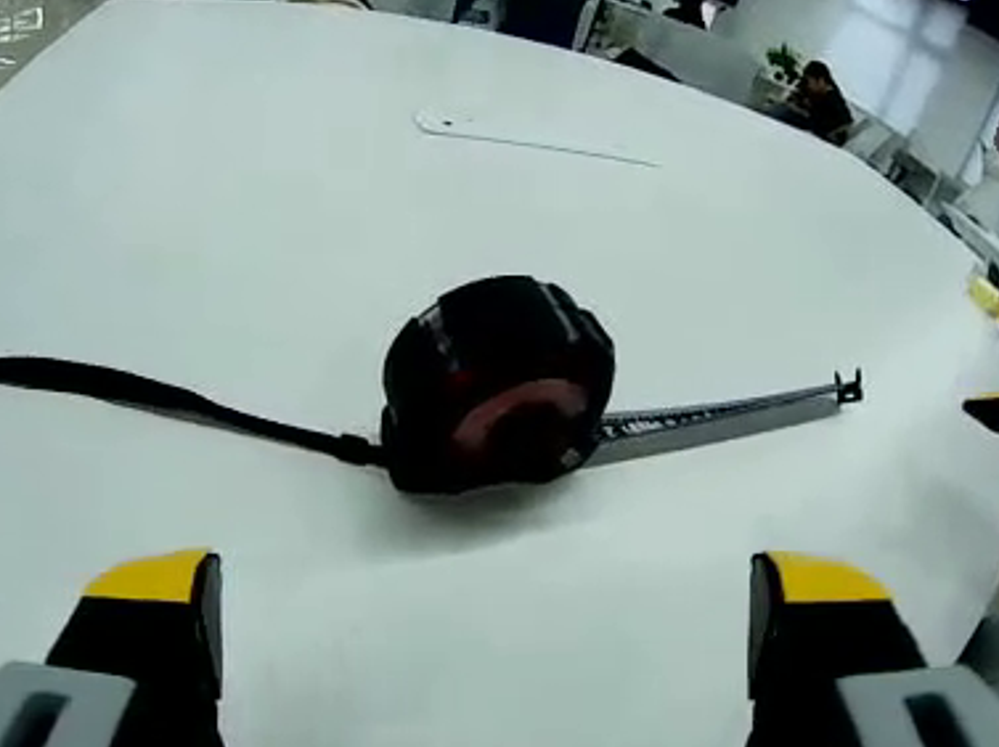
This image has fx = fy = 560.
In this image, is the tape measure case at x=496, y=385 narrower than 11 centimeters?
Yes
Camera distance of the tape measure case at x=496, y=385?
0.178 meters
